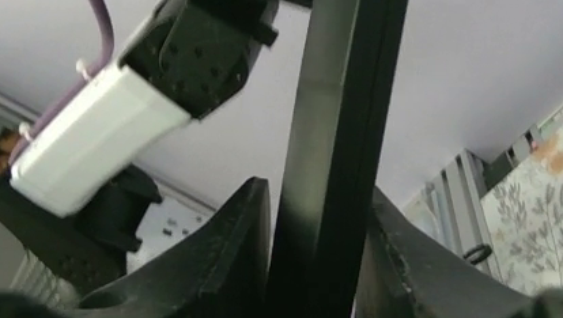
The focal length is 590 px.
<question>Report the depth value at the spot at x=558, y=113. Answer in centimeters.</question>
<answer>65.7 cm</answer>
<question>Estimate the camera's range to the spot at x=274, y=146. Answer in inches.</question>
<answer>31.5 in</answer>
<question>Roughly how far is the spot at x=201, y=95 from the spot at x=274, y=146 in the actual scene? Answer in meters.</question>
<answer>0.481 m</answer>
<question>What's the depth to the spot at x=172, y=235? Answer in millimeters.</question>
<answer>490 mm</answer>
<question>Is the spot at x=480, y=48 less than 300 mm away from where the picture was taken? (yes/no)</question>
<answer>No</answer>
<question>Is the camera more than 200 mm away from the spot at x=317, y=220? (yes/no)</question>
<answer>No</answer>
